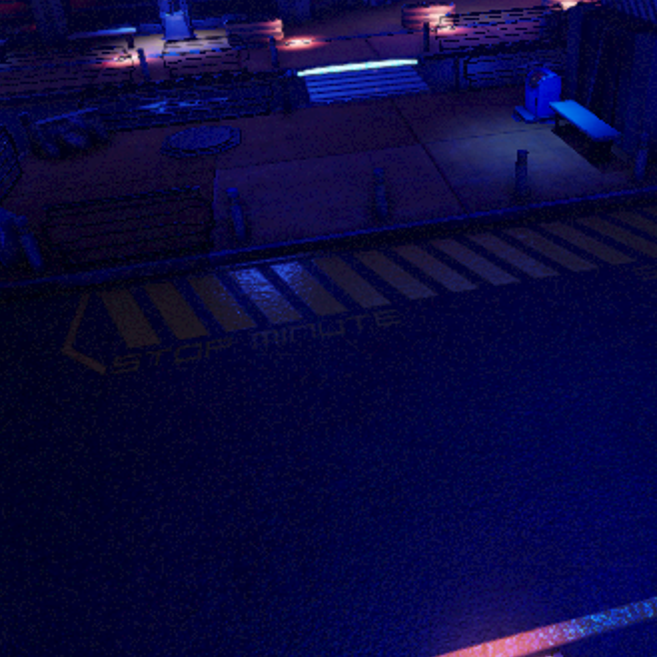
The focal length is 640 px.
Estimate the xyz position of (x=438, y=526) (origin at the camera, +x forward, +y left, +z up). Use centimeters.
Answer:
(730, -124, -210)

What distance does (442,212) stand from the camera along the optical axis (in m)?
12.4

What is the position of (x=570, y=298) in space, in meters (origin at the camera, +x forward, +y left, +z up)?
(10.06, -3.96, 0.50)

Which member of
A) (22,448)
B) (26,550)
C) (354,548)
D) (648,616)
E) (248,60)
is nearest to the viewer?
(648,616)

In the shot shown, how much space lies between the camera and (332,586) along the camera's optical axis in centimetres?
698

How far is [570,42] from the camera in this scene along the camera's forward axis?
49.8 ft

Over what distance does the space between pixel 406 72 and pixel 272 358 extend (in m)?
14.7

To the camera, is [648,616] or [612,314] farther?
[612,314]

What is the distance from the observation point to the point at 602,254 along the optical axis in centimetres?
1093

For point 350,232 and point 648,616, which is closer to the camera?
point 648,616

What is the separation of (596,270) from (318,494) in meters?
6.14

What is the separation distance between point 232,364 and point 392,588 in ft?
13.7

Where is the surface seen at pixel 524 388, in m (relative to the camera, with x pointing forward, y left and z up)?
(8.68, -2.70, -0.78)

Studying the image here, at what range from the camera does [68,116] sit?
16527 millimetres

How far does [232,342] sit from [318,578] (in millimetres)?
4184

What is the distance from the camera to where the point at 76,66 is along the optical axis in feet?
79.0

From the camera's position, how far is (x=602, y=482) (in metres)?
7.39

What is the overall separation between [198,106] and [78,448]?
44.7ft

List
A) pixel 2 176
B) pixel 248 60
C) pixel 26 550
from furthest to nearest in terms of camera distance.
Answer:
pixel 248 60, pixel 2 176, pixel 26 550

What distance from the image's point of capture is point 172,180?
14.9m

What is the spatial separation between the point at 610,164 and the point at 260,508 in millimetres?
10534

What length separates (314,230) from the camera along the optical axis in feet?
40.5

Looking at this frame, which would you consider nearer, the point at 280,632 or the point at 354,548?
the point at 280,632
